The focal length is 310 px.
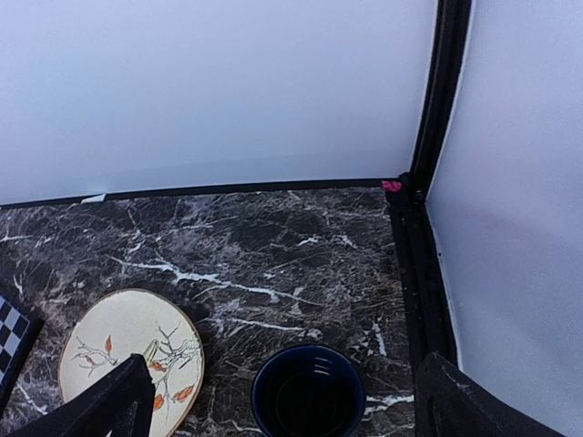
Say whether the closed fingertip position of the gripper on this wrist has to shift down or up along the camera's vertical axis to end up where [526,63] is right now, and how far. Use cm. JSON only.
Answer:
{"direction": "up", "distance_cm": 17.9}

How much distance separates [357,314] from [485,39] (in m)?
0.329

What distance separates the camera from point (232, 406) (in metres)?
0.282

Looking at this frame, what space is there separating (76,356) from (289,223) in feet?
1.091

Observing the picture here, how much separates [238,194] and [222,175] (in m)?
0.049

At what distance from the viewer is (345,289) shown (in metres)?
0.355

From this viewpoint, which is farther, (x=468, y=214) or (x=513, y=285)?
(x=468, y=214)

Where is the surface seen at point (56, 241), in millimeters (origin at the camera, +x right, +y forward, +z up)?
(-406, 459, -41)

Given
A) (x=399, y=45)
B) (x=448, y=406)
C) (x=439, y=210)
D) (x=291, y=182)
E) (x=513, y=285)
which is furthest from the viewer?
(x=291, y=182)

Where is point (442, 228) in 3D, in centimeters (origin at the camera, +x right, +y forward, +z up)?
(22.1, 39.5, -1.4)

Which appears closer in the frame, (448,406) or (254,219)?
(448,406)

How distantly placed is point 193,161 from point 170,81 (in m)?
0.143

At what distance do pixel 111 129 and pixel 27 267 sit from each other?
0.299 m

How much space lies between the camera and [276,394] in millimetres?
270

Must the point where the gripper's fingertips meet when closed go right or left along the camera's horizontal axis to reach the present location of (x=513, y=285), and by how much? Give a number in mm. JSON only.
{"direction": "right", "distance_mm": 205}

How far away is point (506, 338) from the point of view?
0.221 m

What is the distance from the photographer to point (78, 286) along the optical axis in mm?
395

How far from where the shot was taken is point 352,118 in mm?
402

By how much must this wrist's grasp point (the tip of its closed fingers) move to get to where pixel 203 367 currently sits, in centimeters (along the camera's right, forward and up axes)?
(-8.3, 20.0, -10.3)

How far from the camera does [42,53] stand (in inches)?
12.07

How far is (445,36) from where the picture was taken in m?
0.278

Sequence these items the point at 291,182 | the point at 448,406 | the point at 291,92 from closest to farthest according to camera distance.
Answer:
the point at 448,406 → the point at 291,92 → the point at 291,182

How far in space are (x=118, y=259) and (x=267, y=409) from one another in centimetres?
31.3

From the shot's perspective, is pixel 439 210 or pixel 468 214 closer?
pixel 468 214

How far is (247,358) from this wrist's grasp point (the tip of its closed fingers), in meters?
0.246

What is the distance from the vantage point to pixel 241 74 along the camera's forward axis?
0.356 metres

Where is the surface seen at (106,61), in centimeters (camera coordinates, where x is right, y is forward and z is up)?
(-23.4, 33.2, 20.9)
